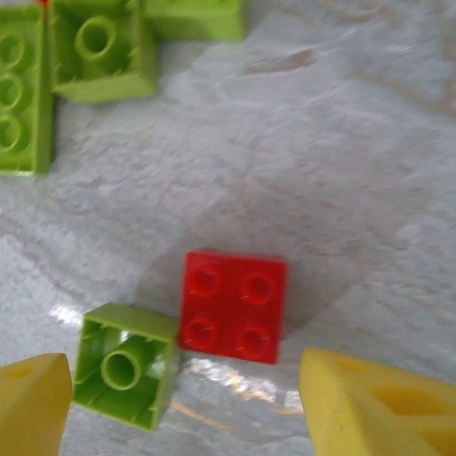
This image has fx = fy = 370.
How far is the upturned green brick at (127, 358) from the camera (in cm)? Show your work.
Actual span ≈ 3.6 cm
Endpoints: (115, 417), (138, 309)
Span in pixels = sqrt((138 - 115)^2 + (417 - 309)^2) = 110 px
Depth = focal length * actual span / span in pixels = 370 * 3.6 / 110 = 12.1 cm
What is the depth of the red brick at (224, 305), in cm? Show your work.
Actual span ≈ 3.2 cm
Endpoints: (181, 301), (284, 312)
Span in pixels = sqrt((284 - 181)^2 + (312 - 301)^2) = 104 px
Depth = focal length * actual span / span in pixels = 370 * 3.2 / 104 = 11.4 cm
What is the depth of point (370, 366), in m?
0.08
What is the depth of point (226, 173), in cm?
13.3
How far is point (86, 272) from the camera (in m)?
0.15
